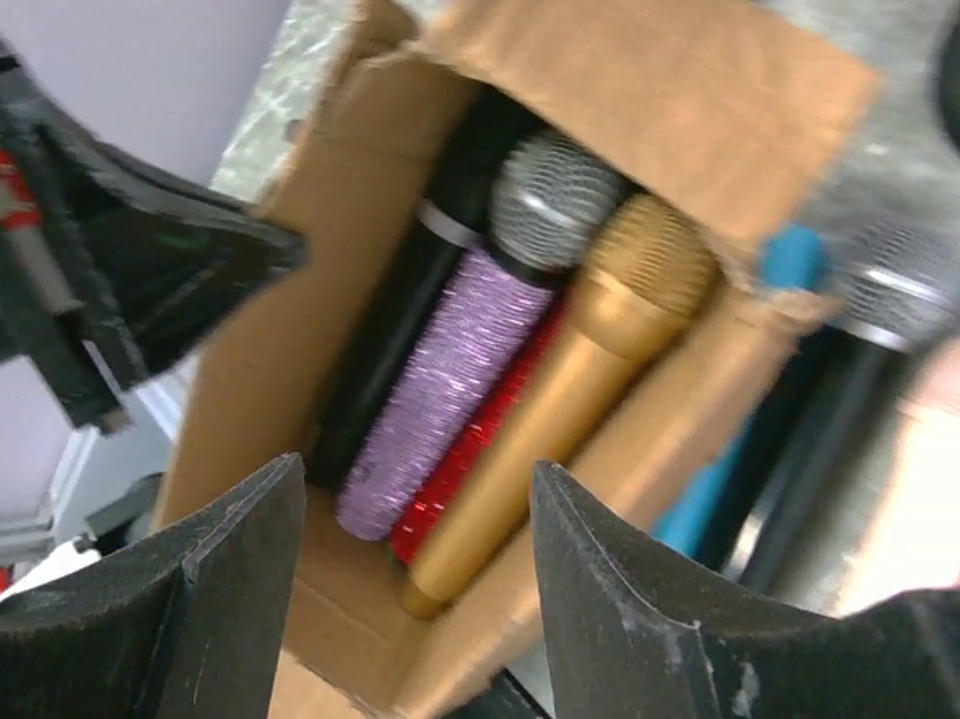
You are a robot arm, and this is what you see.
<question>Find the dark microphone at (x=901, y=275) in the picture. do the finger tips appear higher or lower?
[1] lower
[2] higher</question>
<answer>1</answer>
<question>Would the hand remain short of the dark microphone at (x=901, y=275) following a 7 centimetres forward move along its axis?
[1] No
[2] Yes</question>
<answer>2</answer>
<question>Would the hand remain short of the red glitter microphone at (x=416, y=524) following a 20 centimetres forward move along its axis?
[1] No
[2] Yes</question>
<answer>1</answer>
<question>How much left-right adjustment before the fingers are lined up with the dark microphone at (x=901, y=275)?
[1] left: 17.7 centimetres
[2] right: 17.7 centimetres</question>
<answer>2</answer>
